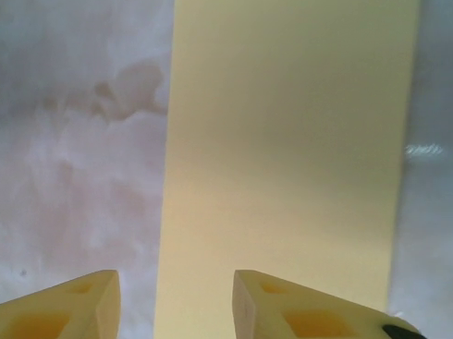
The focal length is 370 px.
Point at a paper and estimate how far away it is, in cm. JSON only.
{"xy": [295, 128], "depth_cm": 14.5}
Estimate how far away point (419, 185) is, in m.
0.127
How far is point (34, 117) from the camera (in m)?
0.205
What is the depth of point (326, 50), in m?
0.139
